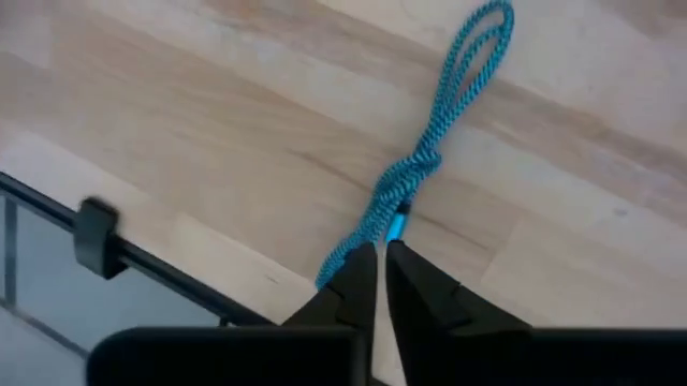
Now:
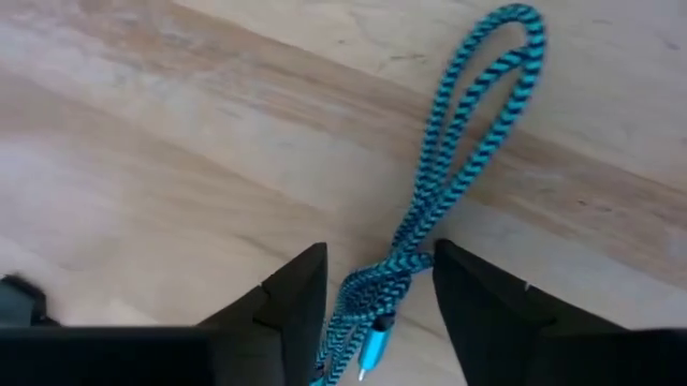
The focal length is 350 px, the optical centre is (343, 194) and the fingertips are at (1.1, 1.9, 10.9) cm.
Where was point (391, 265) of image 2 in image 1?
[415, 158]
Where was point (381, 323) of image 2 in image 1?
[403, 208]
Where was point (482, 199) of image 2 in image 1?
[475, 125]
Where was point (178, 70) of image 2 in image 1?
[270, 31]
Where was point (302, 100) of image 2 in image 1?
[358, 54]
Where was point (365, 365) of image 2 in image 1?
[390, 237]
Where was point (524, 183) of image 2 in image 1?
[500, 113]
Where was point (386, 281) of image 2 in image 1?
[411, 170]
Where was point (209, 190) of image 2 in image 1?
[279, 118]
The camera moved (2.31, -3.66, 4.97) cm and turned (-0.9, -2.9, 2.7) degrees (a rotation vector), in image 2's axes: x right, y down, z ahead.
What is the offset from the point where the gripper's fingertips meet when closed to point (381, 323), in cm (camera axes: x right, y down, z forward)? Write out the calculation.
Match in image 1: (403, 208)
Lens distortion: small
Without the rotation = (403, 208) rotated by (0.9, 2.9, -2.7) degrees = (422, 199)
Parallax in y = 199 − 323 = -124 px
Pixels from centre = 199 − 194 = 5 px
Depth = (focal length × move down − pixels from centre × move ahead) ÷ parallax = (350 × (-3.66) − 5 × 4.97) ÷ (-124) = (-1281 − 24.85) ÷ (-124) = -1305.85 ÷ (-124) = 10.5 cm
Right of the camera = (x − centre x) × depth ÷ focal length = (381 − 343) × 10.5 ÷ 350 = 1.1 cm
Down from the camera = (y − centre y) × depth ÷ focal length = (323 − 194) × 10.5 ÷ 350 = 3.9 cm
From the fingertips = (right, down, depth) − fingertips = (1.1, 3.9, 10.5) − (1.1, 1.9, 10.9) = (0.0, 2.0, -0.4) cm
Between the fingers? maybe
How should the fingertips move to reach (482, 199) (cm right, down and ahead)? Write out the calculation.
Match in image 1: (475, 125)
Lens distortion: small
Without the rotation = (475, 125) rotated by (0.9, 2.9, -2.7) degrees = (492, 111)
Parallax in y = 111 − 199 = -88 px
Pixels from centre = 111 − 194 = -83 px
Depth = (focal length × move down − pixels from centre × move ahead) ÷ parallax = (350 × (-3.66) − (-83) × 4.97) ÷ (-88) = (-1281 − (-412.51)) ÷ (-88) = -868.49 ÷ (-88) = 9.9 cm
Right of the camera = (x − centre x) × depth ÷ focal length = (482 − 343) × 9.9 ÷ 350 = 3.9 cm
Down from the camera = (y − centre y) × depth ÷ focal length = (199 − 194) × 9.9 ÷ 350 = 0.1 cm
From the fingertips = (right, down, depth) − fingertips = (3.9, 0.1, 9.9) − (1.1, 1.9, 10.9) = (2.8, -1.8, -1.0) cm
Between the fingers? no
